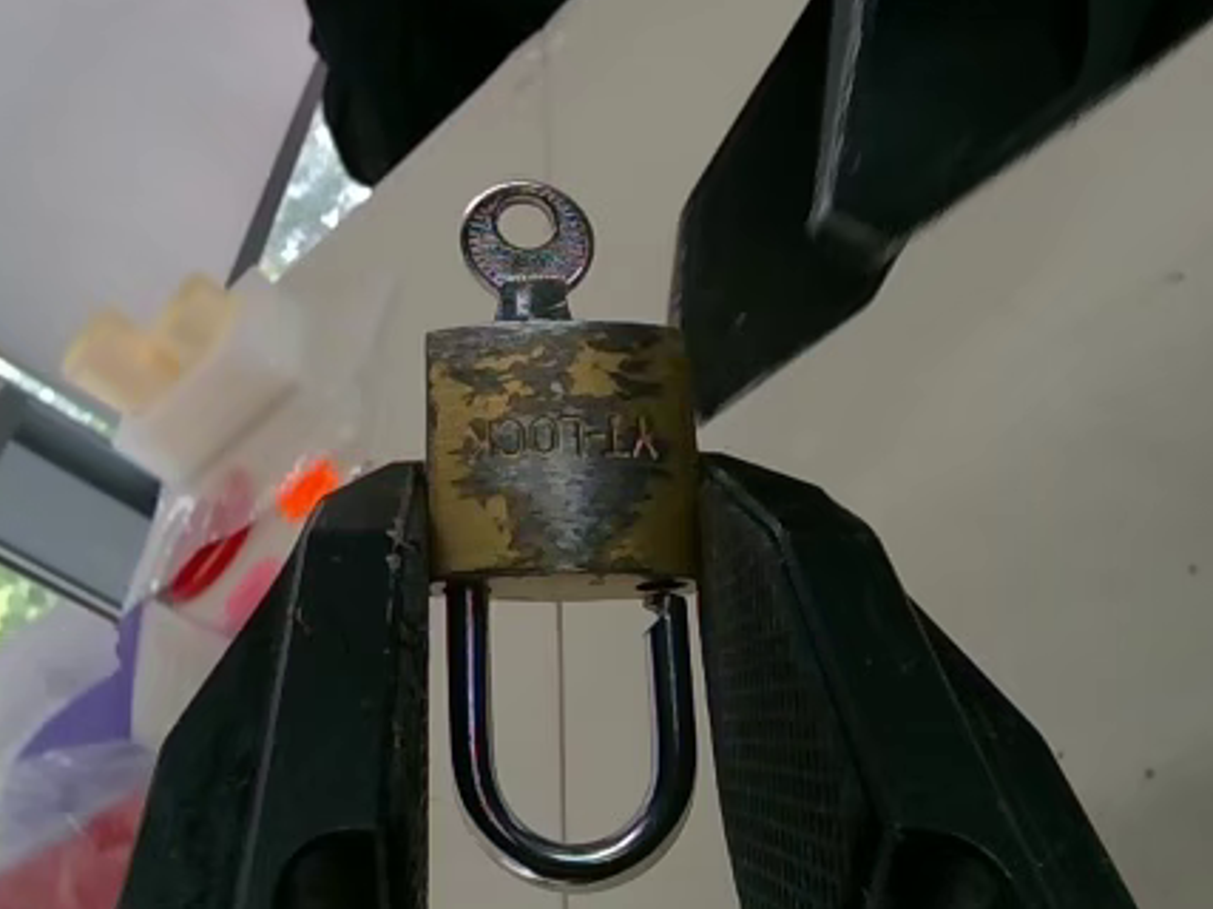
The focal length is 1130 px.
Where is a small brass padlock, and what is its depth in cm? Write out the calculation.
Location: (561, 433)
Edges: (562, 194), (562, 887)
Apparent size = 887 - 194 = 693 px
True size: about 6.5 cm
Depth = focal length * true size / apparent size = 1130 * 6.5 / 693 = 10.6 cm
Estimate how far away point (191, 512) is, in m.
0.63
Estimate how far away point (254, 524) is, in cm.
56.1
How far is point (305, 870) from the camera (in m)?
0.06
